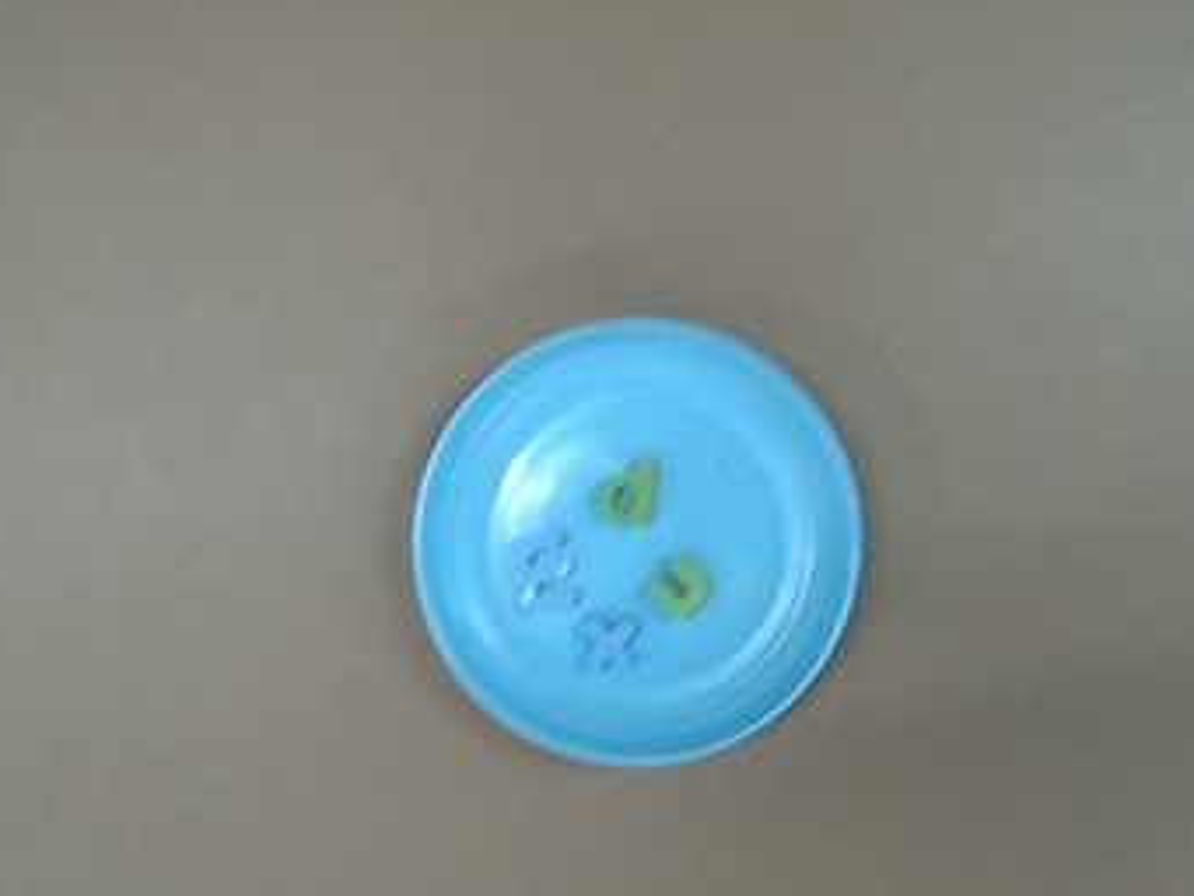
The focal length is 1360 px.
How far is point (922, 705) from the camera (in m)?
0.630
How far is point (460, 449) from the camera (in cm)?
62.0
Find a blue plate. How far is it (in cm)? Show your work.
Pixel: (740, 439)
Edges: (414, 542), (863, 542)
Apparent span = 863 − 414 = 449 px
Physical span ≈ 20.1 cm
Distance from the camera = focal length × physical span ÷ apparent span = 1360 × 20.1 ÷ 449 = 60.9 cm
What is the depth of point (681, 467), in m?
0.627
